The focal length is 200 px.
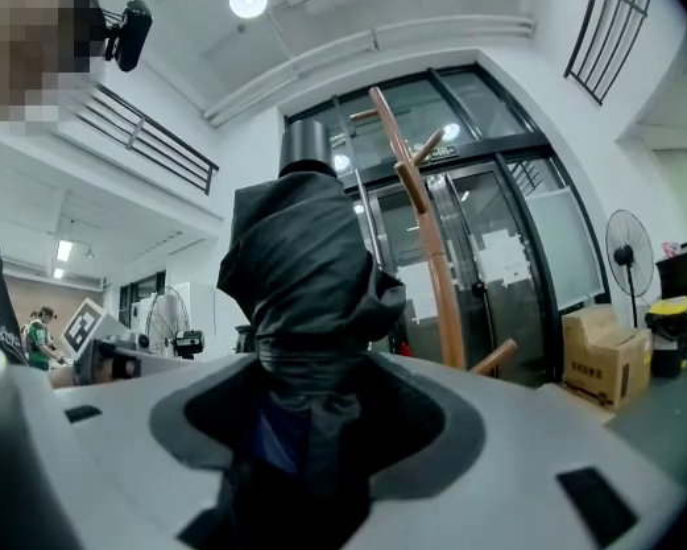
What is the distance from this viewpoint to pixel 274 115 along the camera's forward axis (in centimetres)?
238.7

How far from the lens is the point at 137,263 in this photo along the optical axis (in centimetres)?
281.5

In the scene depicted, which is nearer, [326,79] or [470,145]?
[470,145]

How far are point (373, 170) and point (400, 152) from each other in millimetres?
1986

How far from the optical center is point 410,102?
2.278 meters

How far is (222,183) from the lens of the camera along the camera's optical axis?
243.4cm

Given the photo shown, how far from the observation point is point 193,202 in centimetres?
188.1

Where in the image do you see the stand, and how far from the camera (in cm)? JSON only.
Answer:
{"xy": [442, 282], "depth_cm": 30.1}

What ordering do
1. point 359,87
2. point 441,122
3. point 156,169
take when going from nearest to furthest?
1. point 156,169
2. point 441,122
3. point 359,87

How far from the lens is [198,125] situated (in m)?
2.188

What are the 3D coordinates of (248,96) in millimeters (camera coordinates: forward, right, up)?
(2235, -1429, 2840)

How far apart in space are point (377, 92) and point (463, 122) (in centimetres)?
269.6

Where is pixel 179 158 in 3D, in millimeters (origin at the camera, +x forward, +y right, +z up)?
(1862, -2149, 1543)

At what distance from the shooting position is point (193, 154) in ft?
6.767

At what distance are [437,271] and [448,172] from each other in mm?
2182

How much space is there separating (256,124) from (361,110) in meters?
1.675

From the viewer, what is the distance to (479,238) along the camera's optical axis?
1.779 metres

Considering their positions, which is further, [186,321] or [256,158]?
[256,158]

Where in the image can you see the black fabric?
(307, 273)
